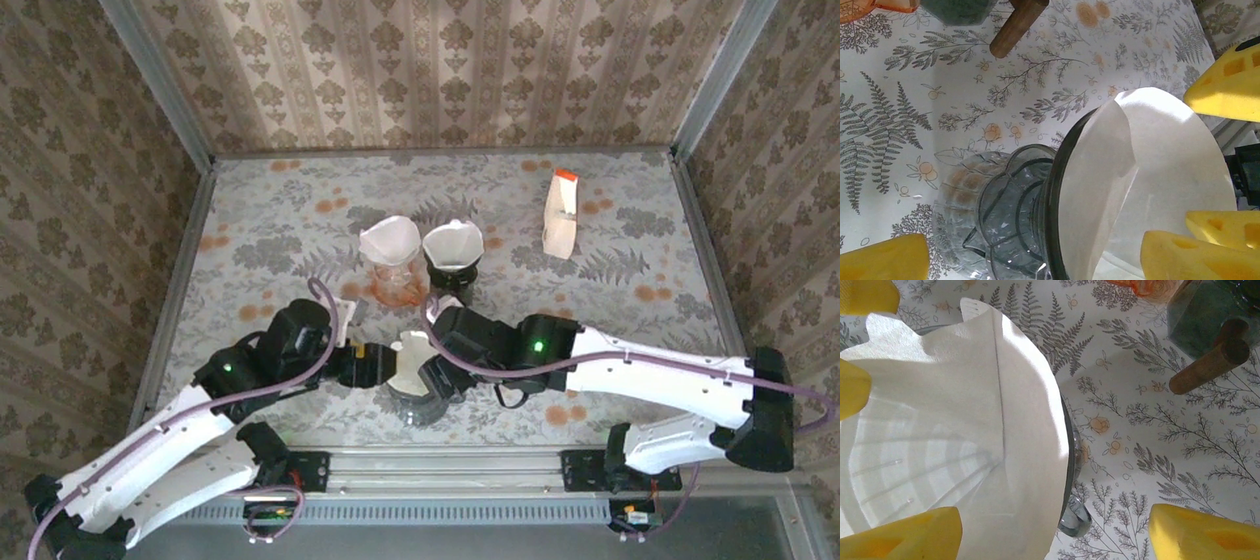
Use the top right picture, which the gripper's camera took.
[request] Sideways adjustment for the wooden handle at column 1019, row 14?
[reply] left: 0.5 in
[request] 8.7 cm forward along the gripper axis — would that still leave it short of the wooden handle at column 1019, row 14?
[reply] yes
